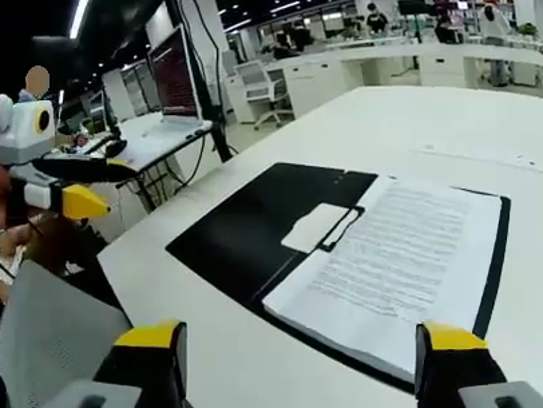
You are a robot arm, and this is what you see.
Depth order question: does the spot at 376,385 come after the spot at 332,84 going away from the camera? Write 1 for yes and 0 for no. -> 0
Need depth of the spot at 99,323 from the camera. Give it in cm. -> About 32 centimeters
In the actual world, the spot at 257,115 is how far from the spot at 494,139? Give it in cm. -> About 336 centimeters
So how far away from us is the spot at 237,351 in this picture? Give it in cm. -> About 27 centimeters
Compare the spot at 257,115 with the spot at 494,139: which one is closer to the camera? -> The spot at 494,139
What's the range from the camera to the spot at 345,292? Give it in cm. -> About 28 centimeters
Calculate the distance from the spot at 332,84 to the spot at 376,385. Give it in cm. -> About 273 centimeters
